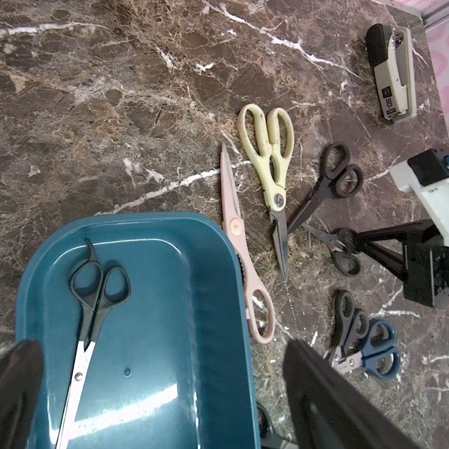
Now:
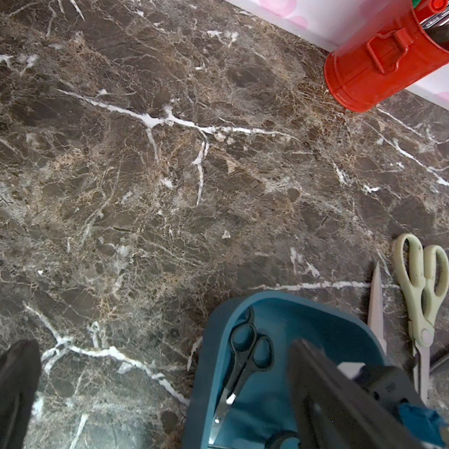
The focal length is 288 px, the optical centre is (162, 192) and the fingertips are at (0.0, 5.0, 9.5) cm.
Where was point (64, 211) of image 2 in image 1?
out of view
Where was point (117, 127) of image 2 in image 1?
out of view
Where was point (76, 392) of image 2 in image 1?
out of view
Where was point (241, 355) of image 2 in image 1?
[89, 298]
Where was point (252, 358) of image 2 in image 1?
[104, 295]
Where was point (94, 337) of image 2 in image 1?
out of view
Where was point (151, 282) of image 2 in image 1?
out of view
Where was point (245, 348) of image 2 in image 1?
[94, 289]
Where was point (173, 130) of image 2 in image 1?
out of view
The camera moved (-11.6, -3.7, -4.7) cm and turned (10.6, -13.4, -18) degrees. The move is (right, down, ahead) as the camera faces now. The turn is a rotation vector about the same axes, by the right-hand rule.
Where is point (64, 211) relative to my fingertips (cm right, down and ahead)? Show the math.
In image 1: out of view, so can't triangulate
Depth: about 27.4 cm
Right of the camera = (x - centre x) * depth / focal length = (64 - 162) * 27.4 / 288 = -9.3 cm
Down from the camera = (y - centre y) * depth / focal length = (211 - 192) * 27.4 / 288 = 1.8 cm
Offset = (right, down, depth) - fingertips = (-9.3, 1.8, 27.4) - (0.0, 5.0, 9.5) = (-9.3, -3.2, 17.9) cm
Is that point where the fingertips would close? no
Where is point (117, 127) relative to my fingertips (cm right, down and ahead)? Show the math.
In image 1: out of view, so can't triangulate
Depth: about 30.7 cm
Right of the camera: about -4.8 cm
Down from the camera: about -6.4 cm
Offset = (right, down, depth) - fingertips = (-4.8, -6.4, 30.7) - (0.0, 5.0, 9.5) = (-4.8, -11.4, 21.2) cm
Is that point where the fingertips would close? no
